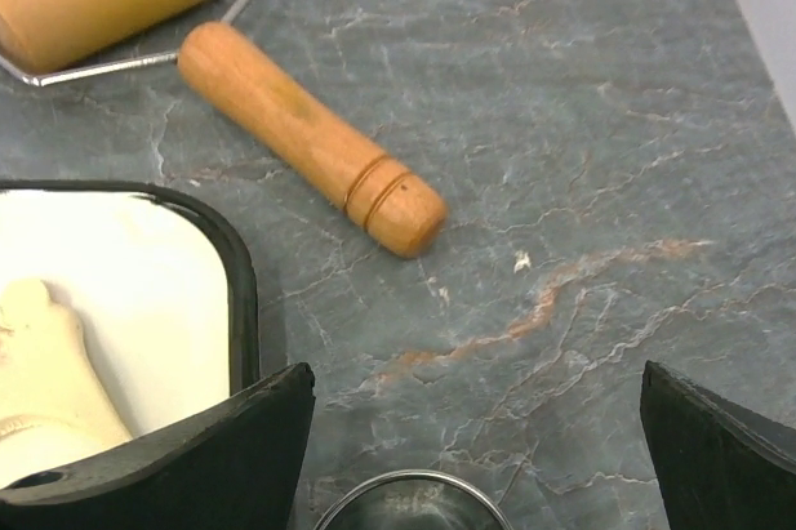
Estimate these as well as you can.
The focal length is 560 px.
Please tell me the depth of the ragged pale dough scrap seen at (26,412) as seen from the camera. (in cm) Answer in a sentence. Looking through the camera, the ragged pale dough scrap seen at (26,412) is about 15.8 centimeters away.
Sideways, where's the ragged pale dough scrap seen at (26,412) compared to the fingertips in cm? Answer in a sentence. Compared with the fingertips, the ragged pale dough scrap seen at (26,412) sits off to the side by 12.9 centimeters to the left.
